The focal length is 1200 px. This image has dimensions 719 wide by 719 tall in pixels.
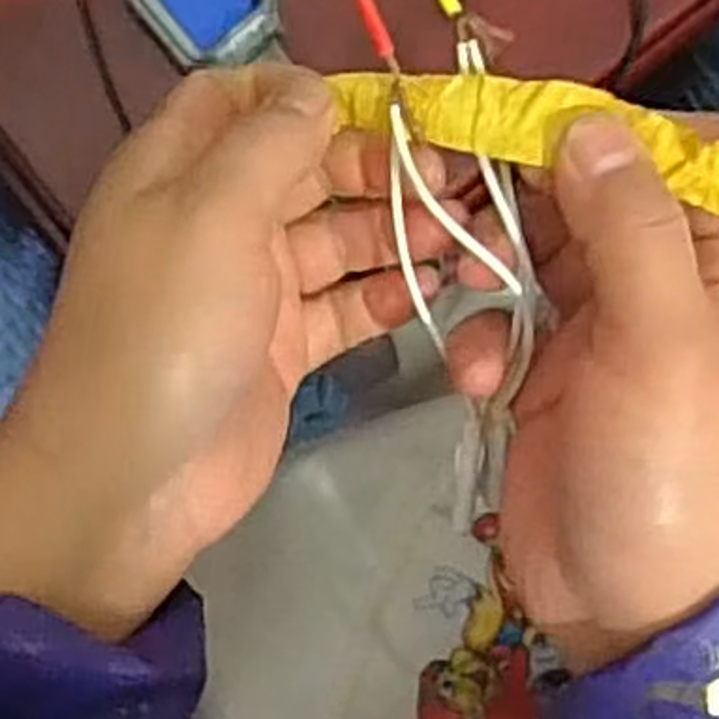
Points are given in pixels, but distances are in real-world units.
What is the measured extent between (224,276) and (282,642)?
0.157m

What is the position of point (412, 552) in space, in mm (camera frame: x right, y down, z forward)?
(17, 64, 397)

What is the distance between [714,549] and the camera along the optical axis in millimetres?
245

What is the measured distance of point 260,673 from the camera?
0.353 meters

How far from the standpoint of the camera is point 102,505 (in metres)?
0.242

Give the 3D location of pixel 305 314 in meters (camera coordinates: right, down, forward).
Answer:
(-0.014, -0.012, 0.313)

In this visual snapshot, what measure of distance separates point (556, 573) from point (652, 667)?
0.029 metres

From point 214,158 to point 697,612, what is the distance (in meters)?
0.138

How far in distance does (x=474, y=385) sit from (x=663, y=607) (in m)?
0.063

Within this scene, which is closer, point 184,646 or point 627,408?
point 627,408

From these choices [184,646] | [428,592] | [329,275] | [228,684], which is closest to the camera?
[184,646]

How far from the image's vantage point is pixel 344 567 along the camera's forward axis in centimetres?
38.3

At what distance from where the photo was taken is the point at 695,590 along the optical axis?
24.6 centimetres

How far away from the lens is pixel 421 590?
39.0 cm

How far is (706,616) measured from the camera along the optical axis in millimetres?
245

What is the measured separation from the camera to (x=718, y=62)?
1.716ft

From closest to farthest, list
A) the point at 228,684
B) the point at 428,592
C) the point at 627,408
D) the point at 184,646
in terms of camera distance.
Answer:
the point at 627,408 < the point at 184,646 < the point at 228,684 < the point at 428,592

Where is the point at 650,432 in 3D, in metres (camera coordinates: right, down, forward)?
(0.057, 0.015, 0.241)

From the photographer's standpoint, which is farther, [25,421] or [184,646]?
[184,646]

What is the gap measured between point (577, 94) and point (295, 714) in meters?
0.194

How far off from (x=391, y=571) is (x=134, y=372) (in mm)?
172

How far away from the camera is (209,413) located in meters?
0.247

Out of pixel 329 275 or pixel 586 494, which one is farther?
pixel 329 275
